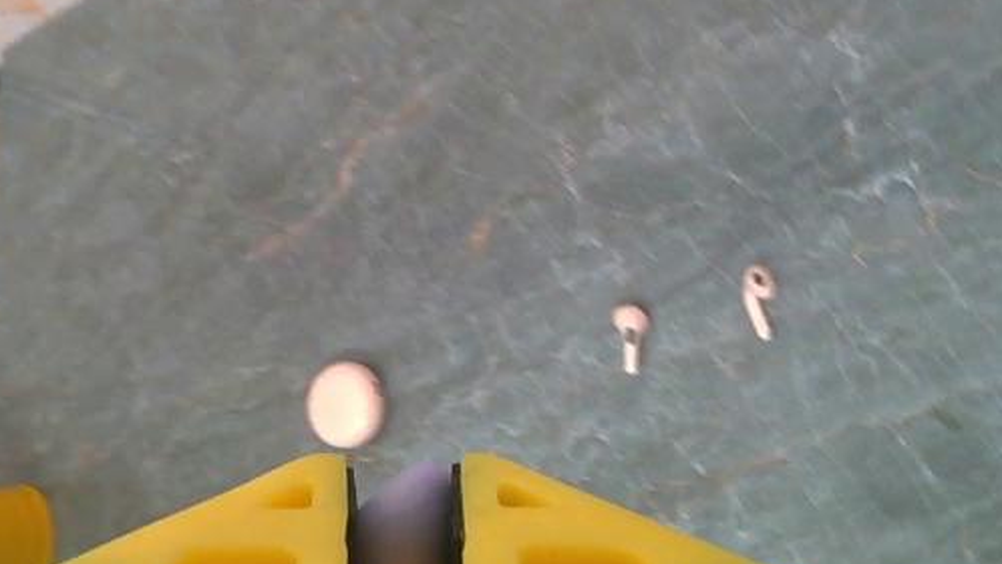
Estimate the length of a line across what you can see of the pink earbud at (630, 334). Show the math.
Physical size ≈ 3.4 cm
Edge pixels: (630, 303), (630, 373)
Size in pixels = 373 - 303 = 70 px
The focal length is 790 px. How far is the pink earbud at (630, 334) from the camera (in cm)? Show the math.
Distance = focal length · physical size / size in pixels = 790 · 3.4 / 70 = 38.4 cm
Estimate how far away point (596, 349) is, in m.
0.40
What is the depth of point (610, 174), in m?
0.42
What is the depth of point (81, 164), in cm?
70.5
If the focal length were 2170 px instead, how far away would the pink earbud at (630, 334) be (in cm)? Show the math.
Distance = focal length · physical size / size in pixels = 2170 · 3.4 / 70 = 105.4 cm
